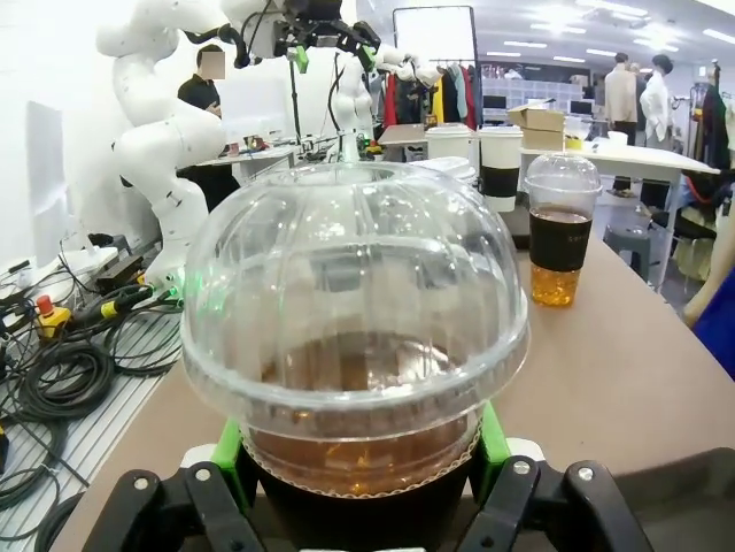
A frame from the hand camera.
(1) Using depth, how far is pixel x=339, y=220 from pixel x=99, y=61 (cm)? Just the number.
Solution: 350.3
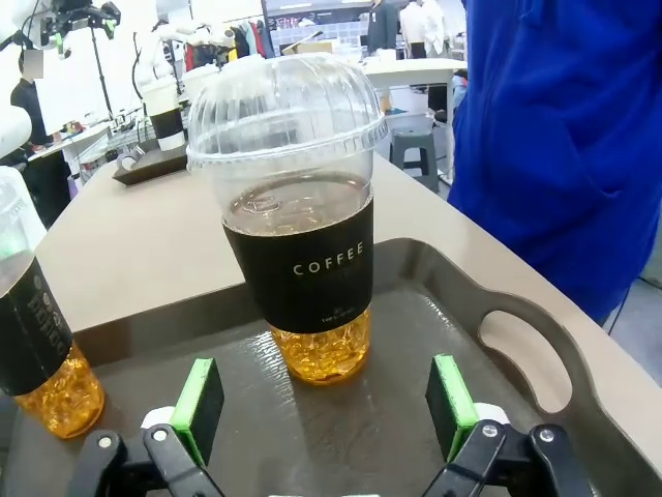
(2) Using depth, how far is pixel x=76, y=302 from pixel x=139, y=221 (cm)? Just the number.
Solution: 18.6
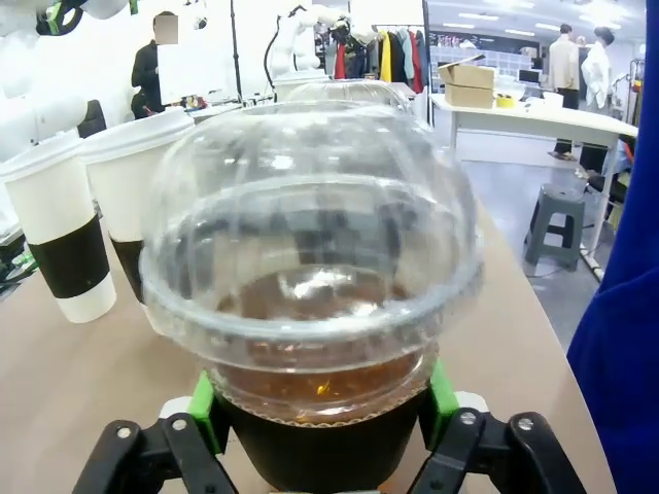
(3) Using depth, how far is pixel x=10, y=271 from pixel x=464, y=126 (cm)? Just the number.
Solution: 164.8
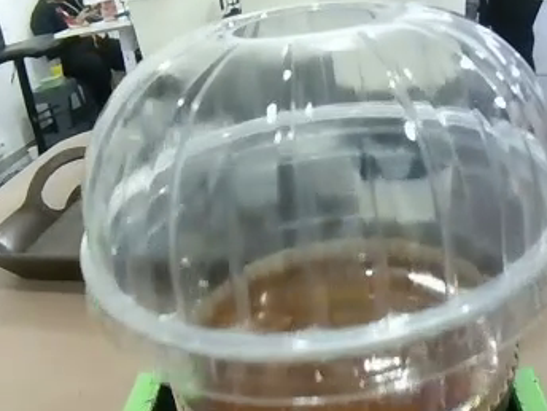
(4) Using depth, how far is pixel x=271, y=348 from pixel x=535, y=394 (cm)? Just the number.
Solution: 7.1
